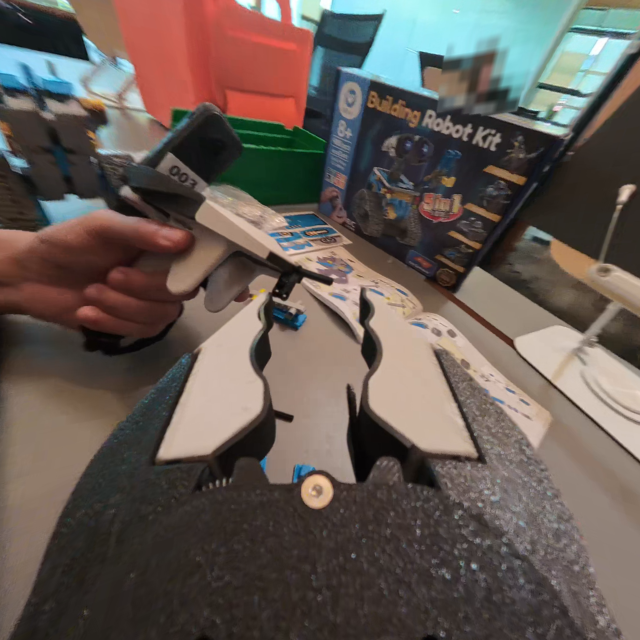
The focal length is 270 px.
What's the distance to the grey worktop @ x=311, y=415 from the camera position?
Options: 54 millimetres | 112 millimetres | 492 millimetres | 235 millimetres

235 millimetres

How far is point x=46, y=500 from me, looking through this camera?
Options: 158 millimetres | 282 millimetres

158 millimetres

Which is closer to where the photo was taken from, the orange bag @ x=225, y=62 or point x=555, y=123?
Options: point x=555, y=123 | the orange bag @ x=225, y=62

the orange bag @ x=225, y=62

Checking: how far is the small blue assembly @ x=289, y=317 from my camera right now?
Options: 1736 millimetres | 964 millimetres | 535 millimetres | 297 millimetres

297 millimetres

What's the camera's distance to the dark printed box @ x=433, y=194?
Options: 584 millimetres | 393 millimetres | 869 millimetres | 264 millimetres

393 millimetres

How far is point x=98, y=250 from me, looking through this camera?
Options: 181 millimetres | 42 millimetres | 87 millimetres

181 millimetres

